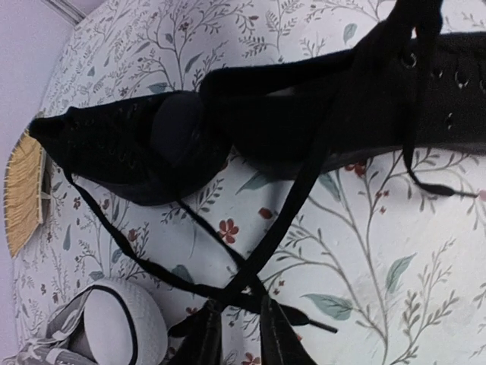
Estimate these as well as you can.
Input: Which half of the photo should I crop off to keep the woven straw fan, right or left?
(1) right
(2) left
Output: 1
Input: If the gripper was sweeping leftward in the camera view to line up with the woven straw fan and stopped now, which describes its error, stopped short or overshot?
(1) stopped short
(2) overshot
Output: 1
